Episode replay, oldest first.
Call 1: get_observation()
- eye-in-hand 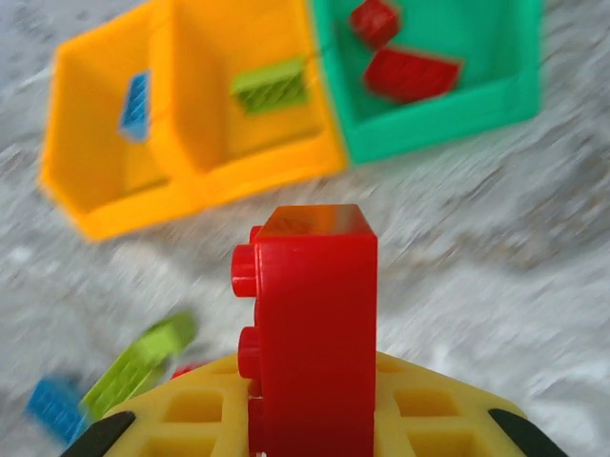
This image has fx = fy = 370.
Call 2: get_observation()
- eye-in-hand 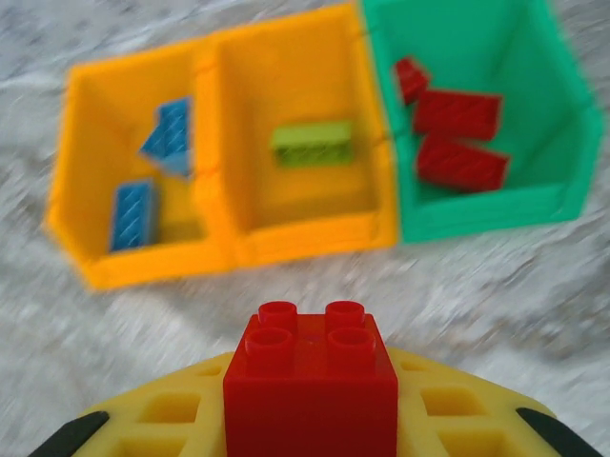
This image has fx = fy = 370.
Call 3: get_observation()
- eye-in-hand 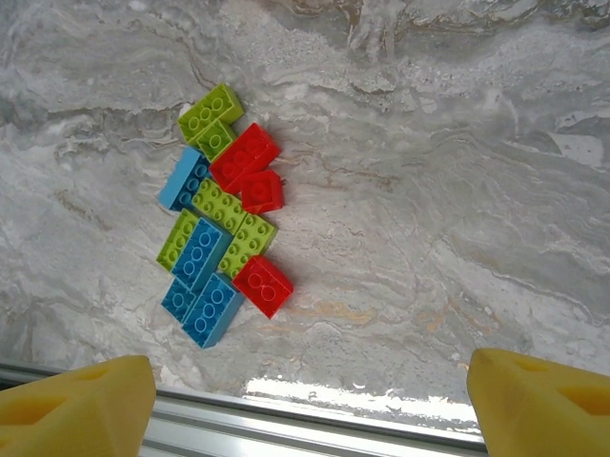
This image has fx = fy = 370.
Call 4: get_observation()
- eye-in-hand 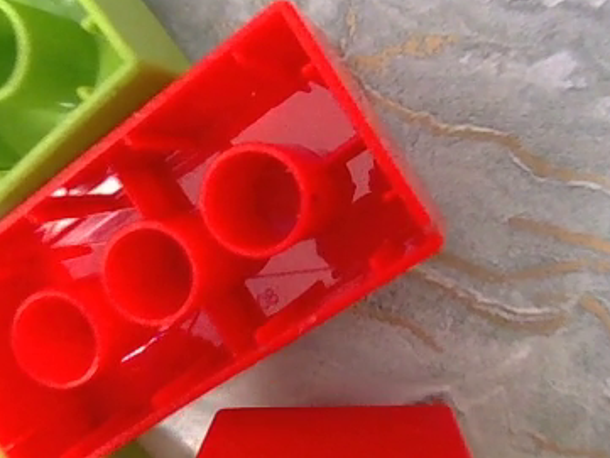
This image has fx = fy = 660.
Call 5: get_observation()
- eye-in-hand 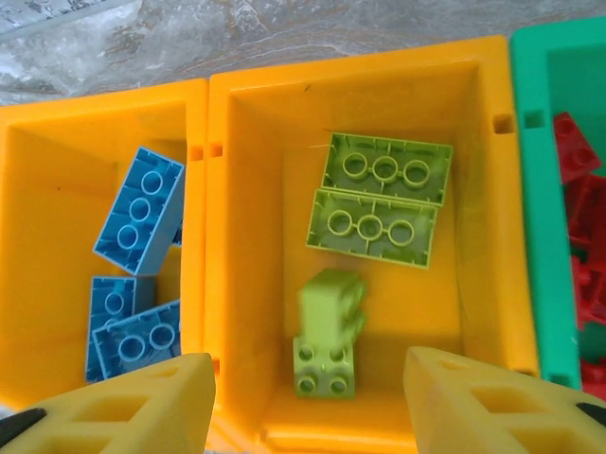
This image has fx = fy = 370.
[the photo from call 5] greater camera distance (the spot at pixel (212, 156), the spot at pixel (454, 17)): the spot at pixel (454, 17)
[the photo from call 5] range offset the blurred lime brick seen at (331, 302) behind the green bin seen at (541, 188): 4.5 centimeters
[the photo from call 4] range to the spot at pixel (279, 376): 10.1 centimeters
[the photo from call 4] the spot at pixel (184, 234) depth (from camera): 7.9 centimeters
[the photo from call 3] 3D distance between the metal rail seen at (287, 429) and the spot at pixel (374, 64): 32.8 centimeters
